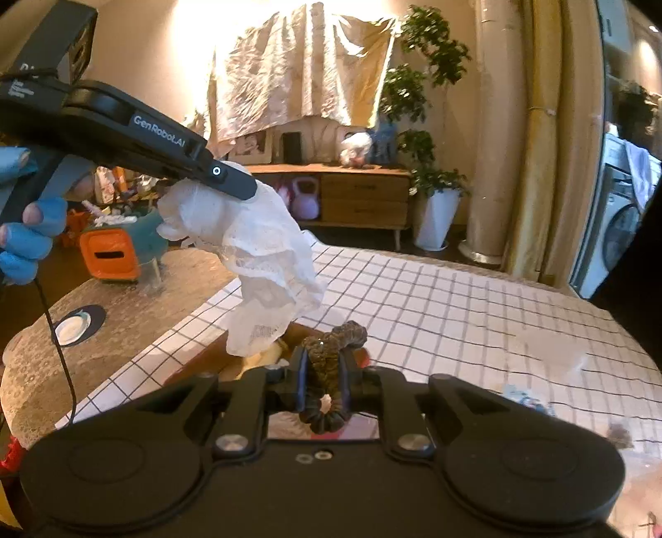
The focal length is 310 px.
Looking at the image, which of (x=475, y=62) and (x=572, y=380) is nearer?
(x=572, y=380)

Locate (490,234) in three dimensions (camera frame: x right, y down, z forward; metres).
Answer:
(0.940, -0.279, 1.568)

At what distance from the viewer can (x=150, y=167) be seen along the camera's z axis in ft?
0.471

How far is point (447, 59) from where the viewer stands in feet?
4.091

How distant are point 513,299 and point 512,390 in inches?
10.15

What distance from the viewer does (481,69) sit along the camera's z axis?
1204 mm

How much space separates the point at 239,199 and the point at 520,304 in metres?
0.557

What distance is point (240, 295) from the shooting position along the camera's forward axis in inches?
21.94

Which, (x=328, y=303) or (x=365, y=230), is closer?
(x=328, y=303)

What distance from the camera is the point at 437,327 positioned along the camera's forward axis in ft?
1.541

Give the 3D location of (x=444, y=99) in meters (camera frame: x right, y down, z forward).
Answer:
(0.683, -1.057, 1.454)

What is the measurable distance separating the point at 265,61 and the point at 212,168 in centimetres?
188.4

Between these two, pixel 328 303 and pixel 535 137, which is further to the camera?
pixel 535 137

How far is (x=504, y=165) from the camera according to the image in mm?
1352

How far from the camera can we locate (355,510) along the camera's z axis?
0.040 meters

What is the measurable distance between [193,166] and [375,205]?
1609 mm

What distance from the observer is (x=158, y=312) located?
0.514 m
